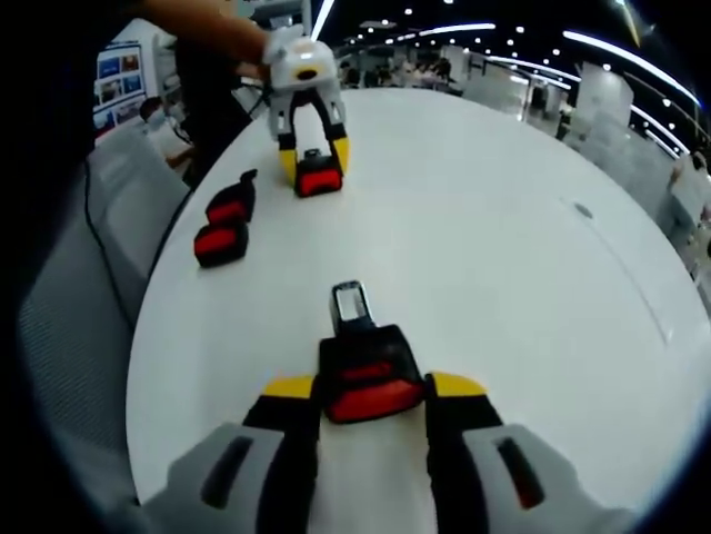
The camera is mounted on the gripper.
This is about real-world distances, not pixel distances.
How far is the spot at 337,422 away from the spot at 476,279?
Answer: 0.143 metres
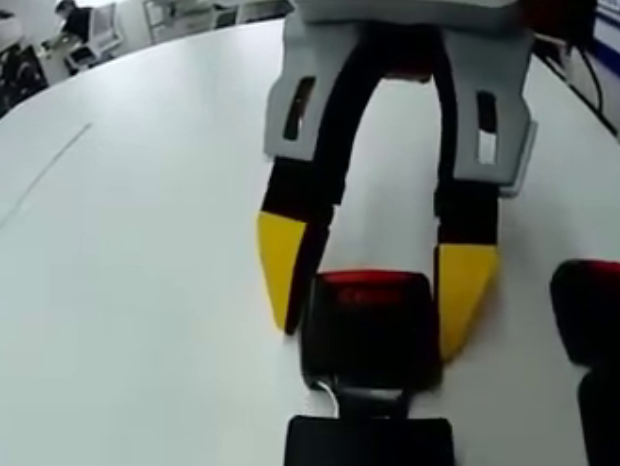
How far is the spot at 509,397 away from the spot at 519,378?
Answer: 0.010 metres
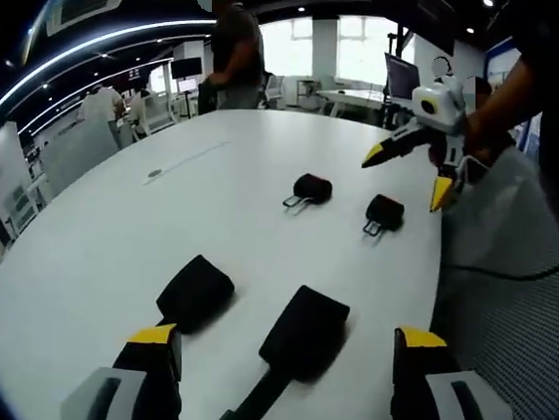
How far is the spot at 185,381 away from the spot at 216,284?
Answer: 0.101 metres
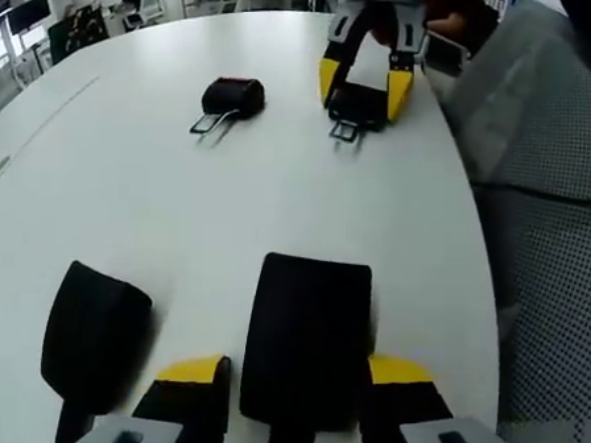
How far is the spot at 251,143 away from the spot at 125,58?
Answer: 0.476 metres
